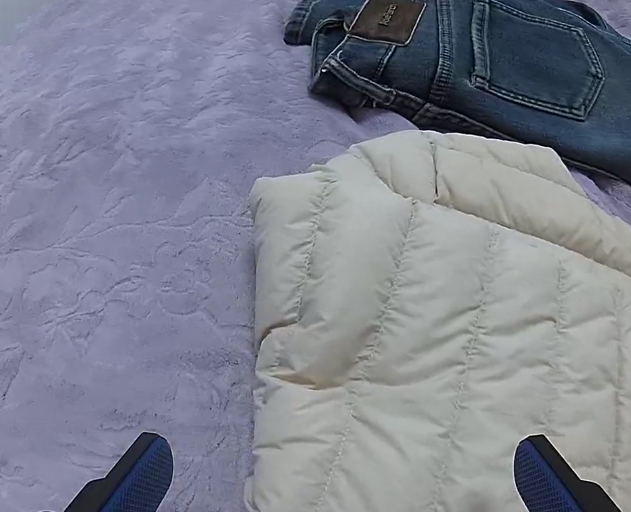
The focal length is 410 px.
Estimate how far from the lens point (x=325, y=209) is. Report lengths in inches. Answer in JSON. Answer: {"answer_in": 6.9}
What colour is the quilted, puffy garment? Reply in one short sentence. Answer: The quilted garment is cream.
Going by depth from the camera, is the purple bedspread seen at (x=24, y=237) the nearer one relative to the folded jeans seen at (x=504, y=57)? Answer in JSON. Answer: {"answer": true}
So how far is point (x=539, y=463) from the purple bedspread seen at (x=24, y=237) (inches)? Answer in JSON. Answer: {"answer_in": 11.7}
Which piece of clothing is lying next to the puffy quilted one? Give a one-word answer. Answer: Jeans
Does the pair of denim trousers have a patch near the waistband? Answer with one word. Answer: Yes
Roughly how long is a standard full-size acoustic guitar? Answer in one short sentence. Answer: A full-size acoustic guitar is about one metre long.
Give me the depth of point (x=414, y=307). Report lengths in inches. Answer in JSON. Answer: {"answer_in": 6.3}
